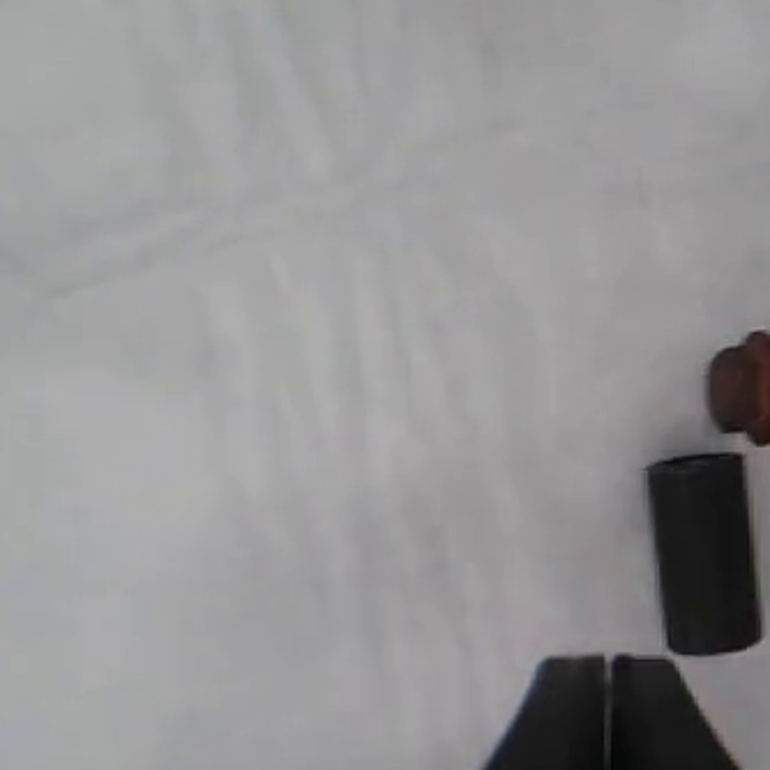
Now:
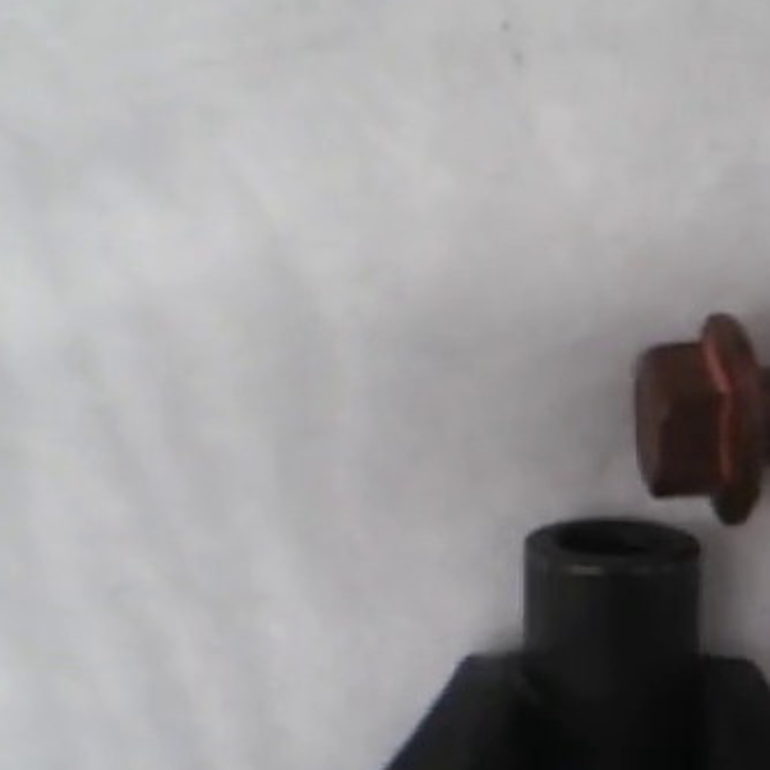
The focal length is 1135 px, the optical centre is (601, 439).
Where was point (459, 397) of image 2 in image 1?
[610, 386]
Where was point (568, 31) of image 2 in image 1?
[668, 186]
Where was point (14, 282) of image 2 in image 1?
[369, 326]
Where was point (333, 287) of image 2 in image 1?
[542, 325]
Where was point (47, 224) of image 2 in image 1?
[388, 294]
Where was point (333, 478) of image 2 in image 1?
[540, 433]
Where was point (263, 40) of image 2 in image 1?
[508, 193]
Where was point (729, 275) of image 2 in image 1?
[755, 315]
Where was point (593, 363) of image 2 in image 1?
[682, 365]
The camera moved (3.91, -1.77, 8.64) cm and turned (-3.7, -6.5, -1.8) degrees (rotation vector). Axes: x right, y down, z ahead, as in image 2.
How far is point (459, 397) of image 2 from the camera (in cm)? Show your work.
Match in image 1: (610, 386)
Lens distortion: small
Corrected for the turn = (610, 386) rotated by (3.7, 6.5, 1.8) degrees = (743, 314)
Parallax in x = 743 − 459 = 284 px
Pixels from centre = 743 − 601 = 142 px
Depth = (focal length × move right − pixels from centre × move ahead) ÷ parallax = (1135 × 3.91 − 142 × 8.64) ÷ 284 = (4437.85 − 1226.88) ÷ 284 = 3210.97 ÷ 284 = 11.3 cm
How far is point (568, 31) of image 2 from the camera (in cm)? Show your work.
Match in image 1: (668, 186)
Lens distortion: small
Corrected for the turn = (668, 186) rotated by (3.7, 6.5, 1.8) degrees = (810, 108)
Parallax in x = 810 − 568 = 242 px
Pixels from centre = 810 − 601 = 209 px
Depth = (focal length × move right − pixels from centre × move ahead) ÷ parallax = (1135 × 3.91 − 209 × 8.64) ÷ 242 = (4437.85 − 1805.76) ÷ 242 = 2632.09 ÷ 242 = 10.9 cm
